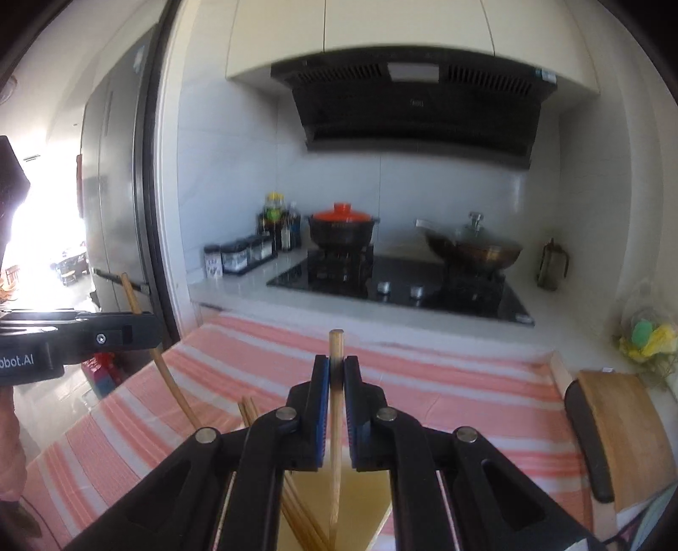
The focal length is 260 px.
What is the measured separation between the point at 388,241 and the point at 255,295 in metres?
0.615

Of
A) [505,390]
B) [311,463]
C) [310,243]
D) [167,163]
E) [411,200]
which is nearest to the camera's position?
[311,463]

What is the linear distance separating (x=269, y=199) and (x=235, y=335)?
2.231 feet

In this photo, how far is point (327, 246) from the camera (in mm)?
808

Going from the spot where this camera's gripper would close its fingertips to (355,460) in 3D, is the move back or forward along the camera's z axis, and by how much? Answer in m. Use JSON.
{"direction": "back", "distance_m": 0.062}

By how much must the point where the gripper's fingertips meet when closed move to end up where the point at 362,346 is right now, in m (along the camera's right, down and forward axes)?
(0.060, 0.080, 0.429)

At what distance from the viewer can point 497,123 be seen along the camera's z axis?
60.5cm

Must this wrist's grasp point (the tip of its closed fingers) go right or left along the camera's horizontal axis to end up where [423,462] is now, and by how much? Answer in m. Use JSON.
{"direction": "right", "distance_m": 0.024}

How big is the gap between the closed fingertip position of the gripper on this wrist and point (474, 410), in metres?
0.376

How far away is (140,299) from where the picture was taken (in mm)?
791

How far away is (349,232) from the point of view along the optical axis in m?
0.763

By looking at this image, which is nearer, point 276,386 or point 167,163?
point 276,386

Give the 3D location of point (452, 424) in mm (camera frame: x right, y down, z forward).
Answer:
(188, 209, 347)

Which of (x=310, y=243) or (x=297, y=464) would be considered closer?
(x=297, y=464)

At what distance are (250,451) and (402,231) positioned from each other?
1.044 meters

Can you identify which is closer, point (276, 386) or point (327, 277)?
point (276, 386)

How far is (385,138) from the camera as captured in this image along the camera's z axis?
818mm

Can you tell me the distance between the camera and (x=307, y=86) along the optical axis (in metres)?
0.700

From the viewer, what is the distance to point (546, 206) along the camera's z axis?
2.435ft

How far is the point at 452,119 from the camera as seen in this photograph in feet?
2.175

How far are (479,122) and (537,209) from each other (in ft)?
1.390

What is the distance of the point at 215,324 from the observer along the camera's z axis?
2.049 ft

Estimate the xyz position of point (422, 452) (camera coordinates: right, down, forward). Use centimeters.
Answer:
(2.6, 4.6, 6.2)

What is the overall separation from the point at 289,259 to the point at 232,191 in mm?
341

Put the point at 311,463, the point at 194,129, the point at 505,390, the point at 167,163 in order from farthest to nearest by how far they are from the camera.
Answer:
the point at 194,129, the point at 167,163, the point at 505,390, the point at 311,463

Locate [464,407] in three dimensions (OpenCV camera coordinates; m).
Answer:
(0.223, 0.197, 0.377)

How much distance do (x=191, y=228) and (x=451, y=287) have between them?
80.1cm
